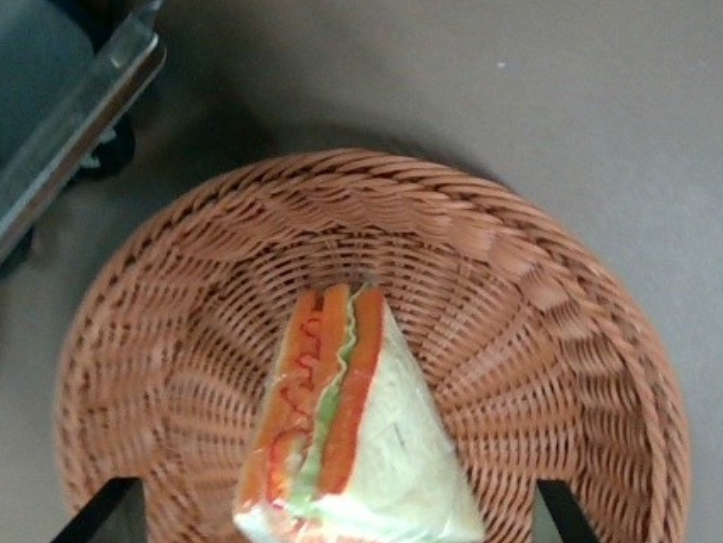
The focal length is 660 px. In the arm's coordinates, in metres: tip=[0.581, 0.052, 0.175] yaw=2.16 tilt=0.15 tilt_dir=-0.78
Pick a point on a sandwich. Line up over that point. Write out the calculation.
Sandwich: at (341, 440)
Where the gripper would land: (403, 347)
Error right in the picture: about -0.014 m
Error up in the picture: about -0.016 m
Picture right, in the arm's axes = (cos(yaw), sin(yaw)) = (cos(2.16), sin(2.16)) = (-0.556, 0.831)
Picture up, in the arm's axes = (-sin(yaw), cos(yaw)) = (-0.831, -0.556)
Move = error right * picture right + error up * picture up = -0.014 * (-0.556, 0.831) + (-0.016) * (-0.831, -0.556) = (0.021, -0.003) m
New position = tip + move = (0.581, 0.052) + (0.021, -0.003) = (0.602, 0.049) m
Length of the move = sqrt(0.021^2 + (-0.003)^2) = 0.021 m
Already lined up (within 0.02 m)? 0.021 >= 0.02, so no
